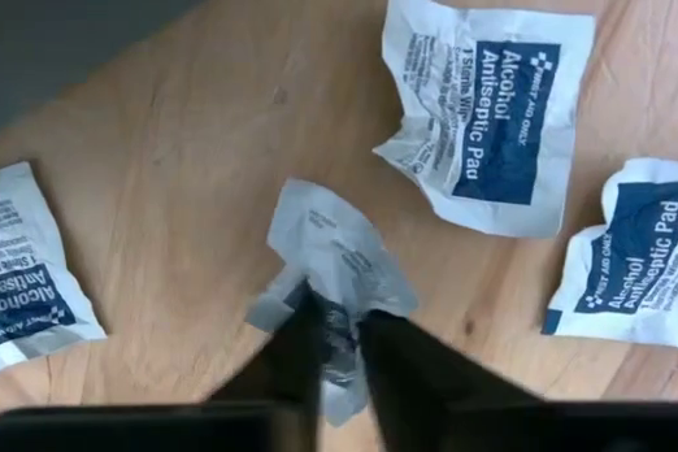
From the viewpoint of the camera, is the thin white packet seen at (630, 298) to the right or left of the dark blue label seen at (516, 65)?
Right.
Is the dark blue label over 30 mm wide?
No.
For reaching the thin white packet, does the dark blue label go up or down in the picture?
Down.
